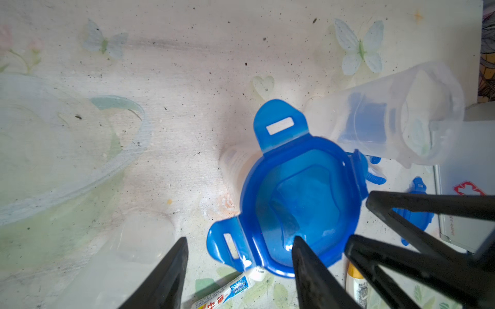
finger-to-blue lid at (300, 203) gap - 4.4 cm
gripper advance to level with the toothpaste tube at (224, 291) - 6.9 cm
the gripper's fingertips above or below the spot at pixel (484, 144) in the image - Below
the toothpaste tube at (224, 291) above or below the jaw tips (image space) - Below
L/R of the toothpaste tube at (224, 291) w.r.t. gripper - Left
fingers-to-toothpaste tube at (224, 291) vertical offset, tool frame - 18.7 cm down
